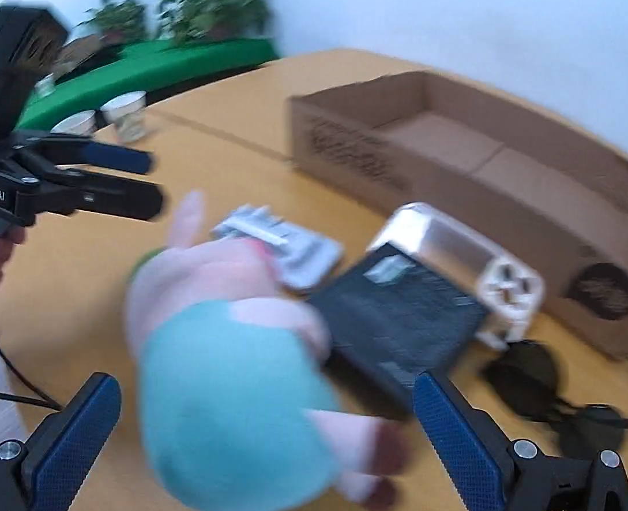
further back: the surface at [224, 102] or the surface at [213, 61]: the surface at [213, 61]
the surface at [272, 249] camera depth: 11.8 in
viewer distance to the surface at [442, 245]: 11.9 in
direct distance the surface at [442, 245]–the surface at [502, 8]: 34.4 in
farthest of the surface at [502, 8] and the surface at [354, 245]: the surface at [502, 8]
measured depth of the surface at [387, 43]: 39.1 in
